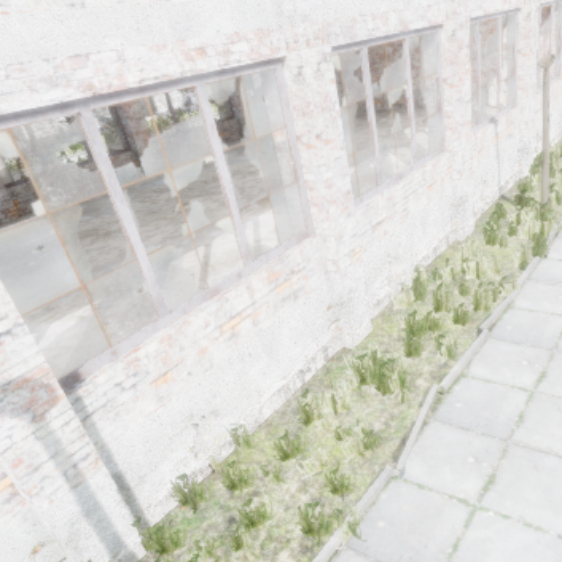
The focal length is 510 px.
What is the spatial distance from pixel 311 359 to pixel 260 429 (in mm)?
1302

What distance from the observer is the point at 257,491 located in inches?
224

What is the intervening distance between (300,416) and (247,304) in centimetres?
168

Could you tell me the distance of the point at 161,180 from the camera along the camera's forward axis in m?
15.7

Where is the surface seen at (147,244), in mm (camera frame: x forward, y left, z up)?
(10615, 2466, 636)

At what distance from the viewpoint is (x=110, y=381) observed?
506 cm

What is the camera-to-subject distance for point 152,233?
11.2m

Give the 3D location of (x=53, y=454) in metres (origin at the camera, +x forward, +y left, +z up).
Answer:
(4.51, 1.84, -1.47)

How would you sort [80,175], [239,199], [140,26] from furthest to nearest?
[80,175] → [239,199] → [140,26]

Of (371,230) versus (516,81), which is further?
(516,81)

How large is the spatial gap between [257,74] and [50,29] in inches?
1789

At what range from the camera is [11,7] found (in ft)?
13.9

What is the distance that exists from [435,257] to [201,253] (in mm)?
4573

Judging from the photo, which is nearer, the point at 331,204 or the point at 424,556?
the point at 424,556

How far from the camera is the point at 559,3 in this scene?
49.8 feet

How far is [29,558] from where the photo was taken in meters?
4.65

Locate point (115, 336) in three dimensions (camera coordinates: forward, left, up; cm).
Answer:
(724, 212, -79)

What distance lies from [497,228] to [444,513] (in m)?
7.62

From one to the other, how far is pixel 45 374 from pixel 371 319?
5.37 metres

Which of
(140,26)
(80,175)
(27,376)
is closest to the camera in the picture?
(27,376)

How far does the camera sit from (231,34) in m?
5.69

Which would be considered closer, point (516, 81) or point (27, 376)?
point (27, 376)

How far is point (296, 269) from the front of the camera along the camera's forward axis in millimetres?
6906
